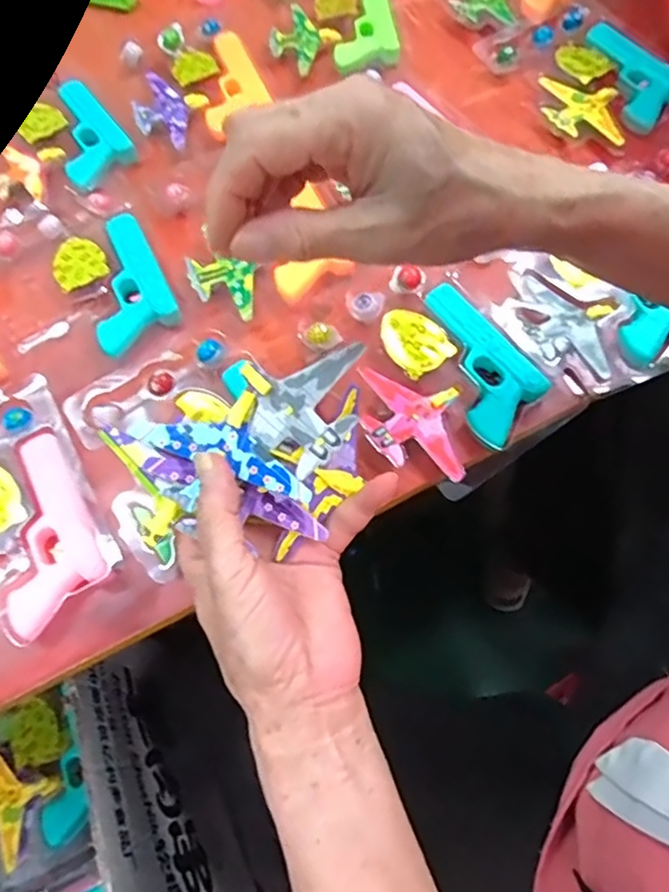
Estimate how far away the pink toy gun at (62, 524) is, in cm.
36.8
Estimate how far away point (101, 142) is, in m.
0.51
